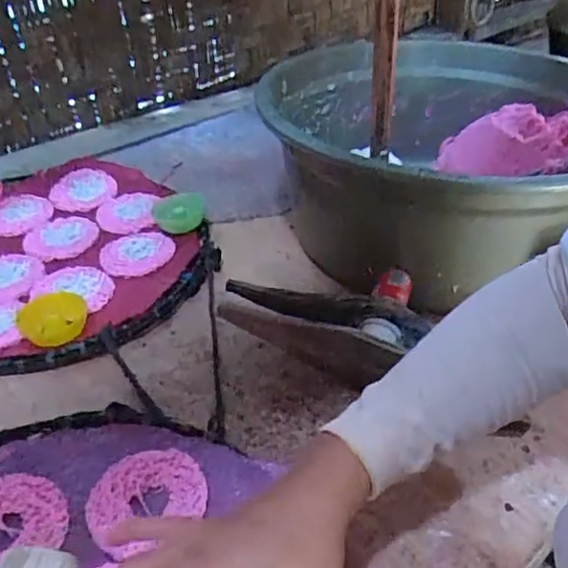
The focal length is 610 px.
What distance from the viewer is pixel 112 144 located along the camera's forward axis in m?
0.999

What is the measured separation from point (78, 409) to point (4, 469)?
7.4 centimetres

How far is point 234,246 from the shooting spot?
69.5 cm

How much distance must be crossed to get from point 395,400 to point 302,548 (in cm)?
9.7

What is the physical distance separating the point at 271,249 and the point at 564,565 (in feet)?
1.588

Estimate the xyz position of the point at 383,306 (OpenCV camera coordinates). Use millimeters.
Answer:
(85, 19, 515)

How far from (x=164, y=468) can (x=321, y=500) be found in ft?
0.586

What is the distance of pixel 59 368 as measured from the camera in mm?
552

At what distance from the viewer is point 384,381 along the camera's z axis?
14.46 inches

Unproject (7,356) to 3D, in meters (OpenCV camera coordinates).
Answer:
(-0.244, 0.064, 0.551)

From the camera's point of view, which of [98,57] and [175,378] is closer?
[175,378]

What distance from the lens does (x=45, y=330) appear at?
568mm

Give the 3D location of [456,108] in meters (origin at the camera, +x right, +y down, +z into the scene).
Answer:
(0.239, -0.242, 0.832)

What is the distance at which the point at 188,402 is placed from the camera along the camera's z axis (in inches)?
20.40

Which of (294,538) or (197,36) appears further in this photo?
(197,36)

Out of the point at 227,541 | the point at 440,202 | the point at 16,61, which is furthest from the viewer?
the point at 16,61

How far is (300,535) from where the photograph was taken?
0.300 meters

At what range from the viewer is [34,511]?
16.93 inches

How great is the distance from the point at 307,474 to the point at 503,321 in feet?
0.512

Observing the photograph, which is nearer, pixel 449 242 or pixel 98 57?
pixel 449 242

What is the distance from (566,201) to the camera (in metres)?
0.508

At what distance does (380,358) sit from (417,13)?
3.961 feet

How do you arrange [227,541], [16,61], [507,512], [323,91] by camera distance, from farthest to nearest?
[16,61] > [323,91] > [507,512] > [227,541]
